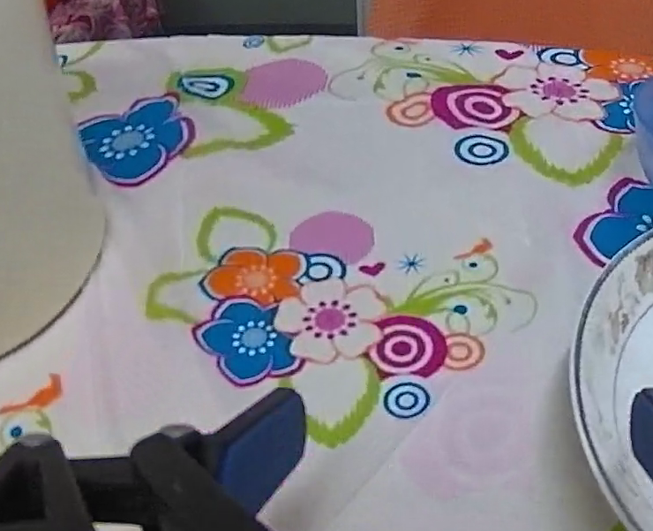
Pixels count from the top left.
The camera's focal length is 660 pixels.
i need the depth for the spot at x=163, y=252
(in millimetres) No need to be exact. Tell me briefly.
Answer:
277 millimetres from the camera.
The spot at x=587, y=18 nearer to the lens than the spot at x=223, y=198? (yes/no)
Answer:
No.
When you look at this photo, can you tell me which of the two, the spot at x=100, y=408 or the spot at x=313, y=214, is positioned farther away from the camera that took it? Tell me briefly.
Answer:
The spot at x=313, y=214 sits farther back.
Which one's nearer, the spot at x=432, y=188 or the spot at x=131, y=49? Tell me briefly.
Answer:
The spot at x=432, y=188 is in front.
